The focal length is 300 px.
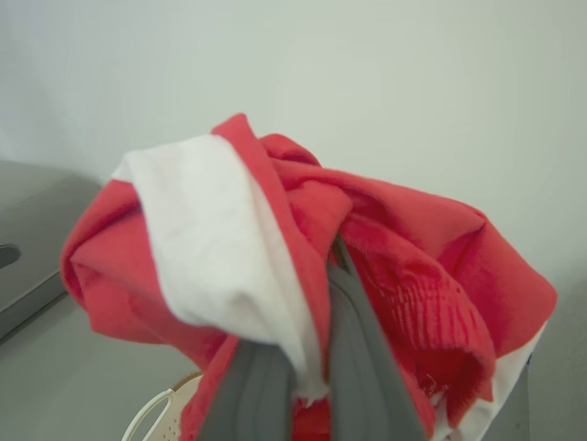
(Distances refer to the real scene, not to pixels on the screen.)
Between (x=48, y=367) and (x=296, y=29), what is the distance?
0.953 m

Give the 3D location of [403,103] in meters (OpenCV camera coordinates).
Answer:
(0.155, -0.164, 0.422)

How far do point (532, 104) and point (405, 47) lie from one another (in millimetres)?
166

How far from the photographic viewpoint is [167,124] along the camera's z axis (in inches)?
28.04

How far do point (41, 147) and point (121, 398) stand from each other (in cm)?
98.5

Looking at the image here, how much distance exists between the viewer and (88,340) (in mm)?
808

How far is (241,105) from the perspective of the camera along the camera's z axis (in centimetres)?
57.1

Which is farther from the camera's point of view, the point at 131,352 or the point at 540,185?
the point at 131,352

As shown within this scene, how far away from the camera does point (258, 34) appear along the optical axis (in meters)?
0.481

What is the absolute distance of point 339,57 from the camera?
1.425ft

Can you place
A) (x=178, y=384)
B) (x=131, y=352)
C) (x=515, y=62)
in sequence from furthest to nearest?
(x=131, y=352), (x=178, y=384), (x=515, y=62)

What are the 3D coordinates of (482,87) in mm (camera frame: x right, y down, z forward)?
(231, -162, 362)

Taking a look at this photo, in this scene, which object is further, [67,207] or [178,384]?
[67,207]

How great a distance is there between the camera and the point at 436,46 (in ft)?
1.200

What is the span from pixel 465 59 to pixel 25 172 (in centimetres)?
134.2

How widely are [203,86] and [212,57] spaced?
0.064 m

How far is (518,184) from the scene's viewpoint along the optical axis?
39.7cm

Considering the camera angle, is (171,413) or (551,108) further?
(171,413)

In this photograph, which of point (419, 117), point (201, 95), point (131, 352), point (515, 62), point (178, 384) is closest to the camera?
point (515, 62)

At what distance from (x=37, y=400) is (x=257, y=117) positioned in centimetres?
80.3

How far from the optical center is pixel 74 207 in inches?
37.10

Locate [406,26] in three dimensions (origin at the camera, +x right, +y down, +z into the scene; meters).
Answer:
(0.142, -0.242, 0.372)

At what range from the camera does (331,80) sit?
458mm
